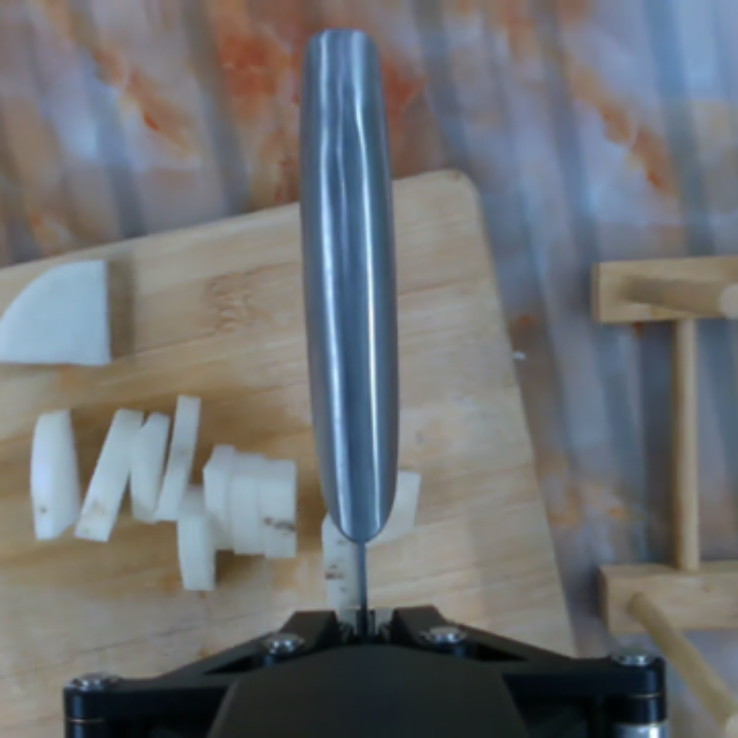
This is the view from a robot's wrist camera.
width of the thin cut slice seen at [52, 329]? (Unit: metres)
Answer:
~0.034 metres
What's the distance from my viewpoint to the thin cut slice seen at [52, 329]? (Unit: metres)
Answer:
~0.316 metres
